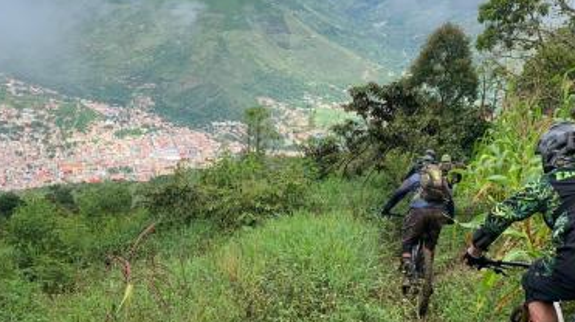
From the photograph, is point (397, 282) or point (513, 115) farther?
point (513, 115)

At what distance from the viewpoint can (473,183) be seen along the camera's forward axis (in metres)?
8.75

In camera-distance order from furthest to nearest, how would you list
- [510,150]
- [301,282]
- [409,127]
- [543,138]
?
[409,127]
[510,150]
[301,282]
[543,138]

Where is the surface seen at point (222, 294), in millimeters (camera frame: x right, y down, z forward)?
(-601, 1239, 5001)

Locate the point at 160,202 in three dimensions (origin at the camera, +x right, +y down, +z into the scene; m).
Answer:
(-2.96, 0.96, 12.59)

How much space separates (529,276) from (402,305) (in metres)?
2.15

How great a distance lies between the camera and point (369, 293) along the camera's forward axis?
5.61m

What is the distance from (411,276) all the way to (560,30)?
41.3ft

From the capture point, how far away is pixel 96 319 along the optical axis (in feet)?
16.8

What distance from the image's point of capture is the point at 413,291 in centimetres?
569

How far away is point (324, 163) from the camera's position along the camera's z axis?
14245 millimetres

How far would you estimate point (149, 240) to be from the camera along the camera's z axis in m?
10.5

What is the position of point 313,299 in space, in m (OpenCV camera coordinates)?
(0.24, 1.27, 5.03)

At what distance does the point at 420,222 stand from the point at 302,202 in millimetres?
4786

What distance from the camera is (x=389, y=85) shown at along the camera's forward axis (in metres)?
13.5

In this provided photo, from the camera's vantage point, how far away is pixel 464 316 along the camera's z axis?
5.05 metres

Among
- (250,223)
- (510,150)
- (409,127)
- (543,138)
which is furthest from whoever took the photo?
(409,127)

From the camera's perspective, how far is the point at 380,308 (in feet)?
15.9

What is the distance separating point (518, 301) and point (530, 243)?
1.70 feet

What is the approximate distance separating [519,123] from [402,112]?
19.5 feet

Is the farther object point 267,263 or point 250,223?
point 250,223

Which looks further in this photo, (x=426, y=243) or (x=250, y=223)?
(x=250, y=223)

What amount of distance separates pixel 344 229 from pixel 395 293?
182 cm
